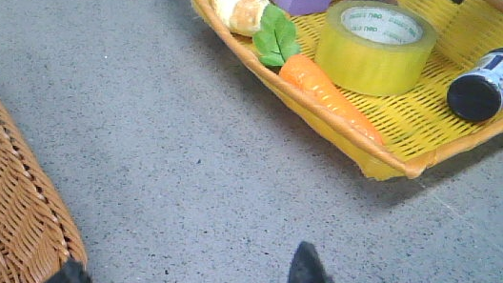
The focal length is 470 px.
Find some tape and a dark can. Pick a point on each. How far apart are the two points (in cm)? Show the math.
Tape: pixel (375, 45), depth ≈ 44.4 cm
Dark can: pixel (475, 94), depth ≈ 43.2 cm
Difference across the image ≈ 10.0 cm
Depth difference = 44.4 - 43.2 = 1.2 cm
Total distance = √(difference across the image² + depth difference²) = √(10.0² + 1.2²) = 10.1 cm
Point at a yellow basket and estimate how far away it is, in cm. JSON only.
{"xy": [424, 133], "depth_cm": 44.0}
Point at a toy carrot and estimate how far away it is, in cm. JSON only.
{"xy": [276, 43], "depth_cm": 46.7}
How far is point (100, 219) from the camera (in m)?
0.366
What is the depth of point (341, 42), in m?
0.458
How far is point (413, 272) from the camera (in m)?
0.345
